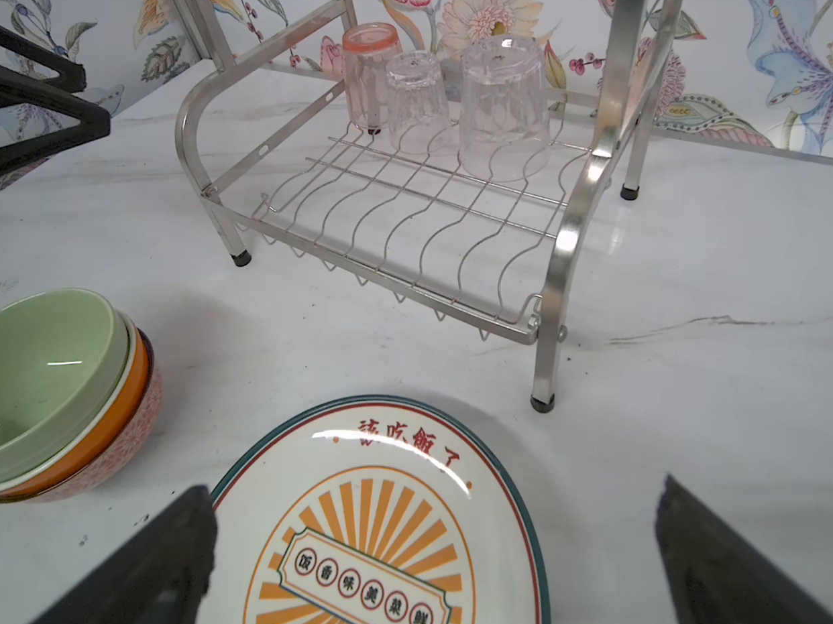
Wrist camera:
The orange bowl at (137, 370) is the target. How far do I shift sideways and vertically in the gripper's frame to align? To line the gripper up with the orange bowl at (137, 370) in its own frame, it should move 187mm to the left and 107mm down.
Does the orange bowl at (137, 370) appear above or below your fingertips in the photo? In the photo, the orange bowl at (137, 370) is above the fingertips.
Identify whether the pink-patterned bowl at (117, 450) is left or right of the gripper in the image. Should be left.
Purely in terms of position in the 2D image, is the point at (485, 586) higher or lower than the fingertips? In the 2D image, the point at (485, 586) appears lower than the fingertips.
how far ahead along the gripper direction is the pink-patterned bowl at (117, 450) Still 139mm.
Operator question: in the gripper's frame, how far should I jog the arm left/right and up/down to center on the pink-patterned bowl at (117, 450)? The alignment correction needed for the pink-patterned bowl at (117, 450) in the gripper frame is 192mm to the left and 142mm down.
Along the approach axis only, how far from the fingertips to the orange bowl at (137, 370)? Around 169mm to go.
